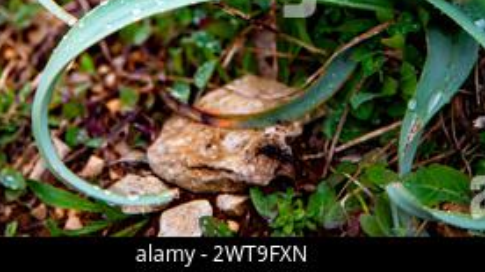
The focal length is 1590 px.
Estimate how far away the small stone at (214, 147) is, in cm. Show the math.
Opposite edges: (157, 134), (300, 134)
True size ~ 4.9 cm
Size in pixels = 300 - 157 = 143 px
Depth = focal length * true size / size in pixels = 1590 * 4.9 / 143 = 54.5 cm
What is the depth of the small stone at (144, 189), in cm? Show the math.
Opposite edges: (109, 189), (177, 190)
True size ~ 2.3 cm
Size in pixels = sqrt((177 - 109)**2 + (190 - 189)**2) = 68 px
Depth = focal length * true size / size in pixels = 1590 * 2.3 / 68 = 53.8 cm
